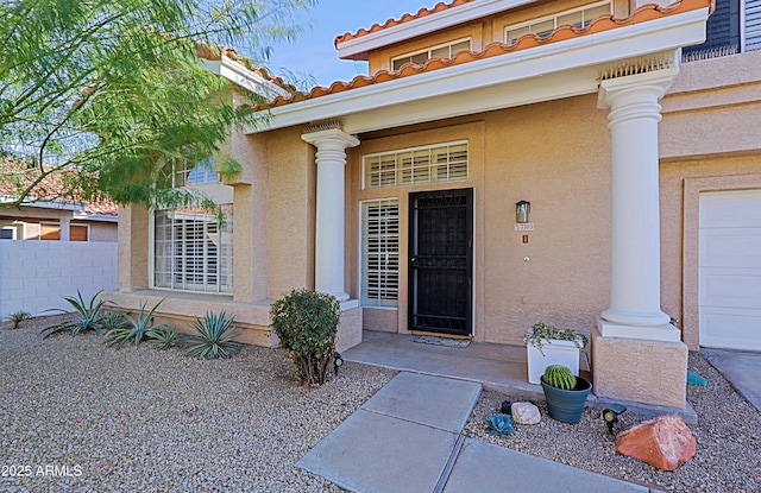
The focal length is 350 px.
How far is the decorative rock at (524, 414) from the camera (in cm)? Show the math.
Opposite edges: (511, 413), (541, 414)
Physical size ~ 30.8 cm
Size in the image = sqrt((541 - 511)**2 + (414 - 413)**2) = 30 px
Depth = focal length * physical size / size in the image = 350 * 30.8 / 30 = 359.3 cm
